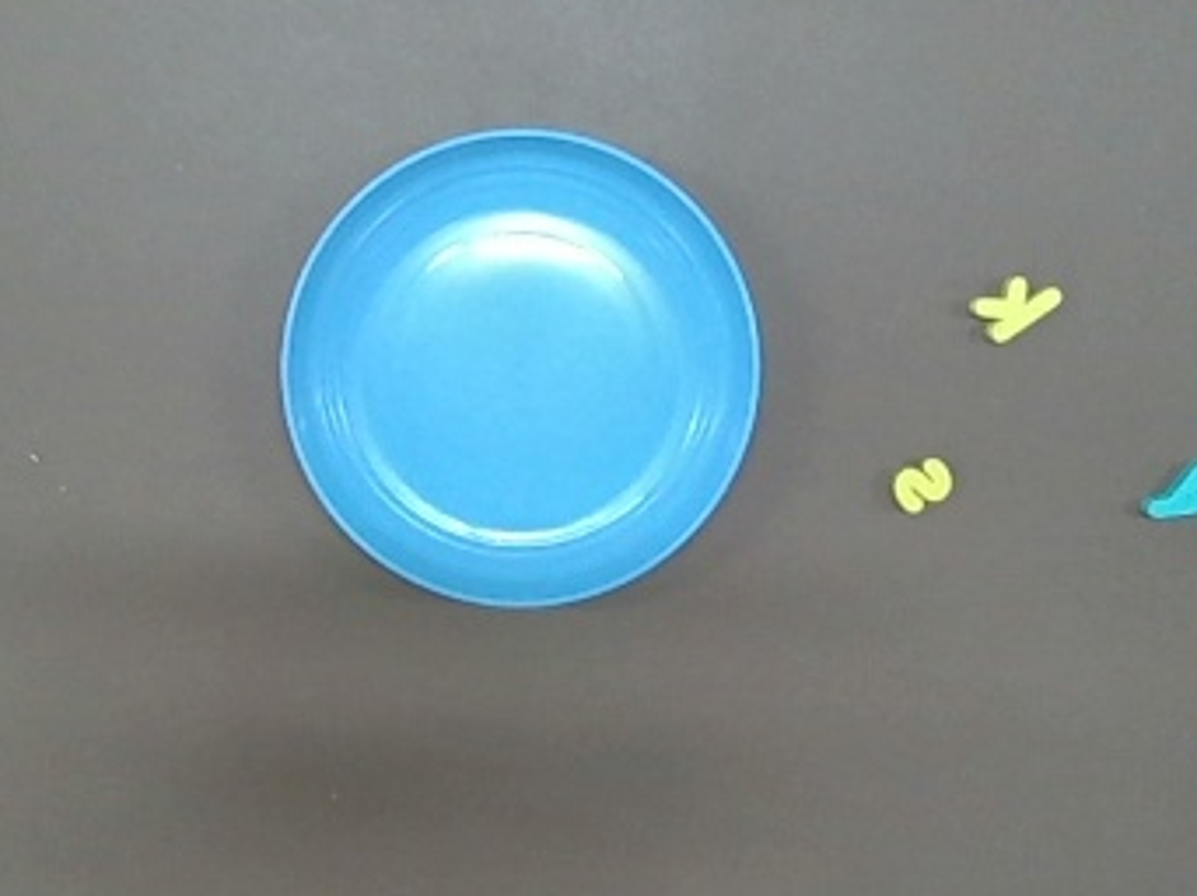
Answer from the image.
In reality, the blue plate at x=519, y=337 is 196 millimetres wide.
The range from the camera to the blue plate at x=519, y=337 is 575 millimetres.
